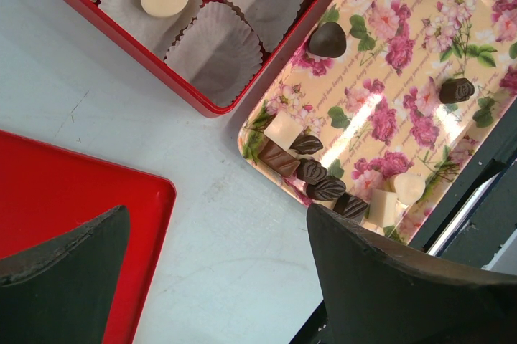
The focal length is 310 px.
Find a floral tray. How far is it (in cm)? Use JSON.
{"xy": [361, 97], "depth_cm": 30.2}
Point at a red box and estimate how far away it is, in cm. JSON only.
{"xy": [108, 23], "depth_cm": 21.4}
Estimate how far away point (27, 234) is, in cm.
27.3
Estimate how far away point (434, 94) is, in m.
0.314
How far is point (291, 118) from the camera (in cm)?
27.9
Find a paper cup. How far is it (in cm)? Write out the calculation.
Location: (213, 56)
Edges: (187, 27), (251, 78)
Size in pixels = sqrt((251 - 187)^2 + (78 - 27)^2) = 82 px
Physical size ≈ 7.0 cm
Depth = focal length * physical size / size in pixels = 310 * 7.0 / 82 = 26.5 cm
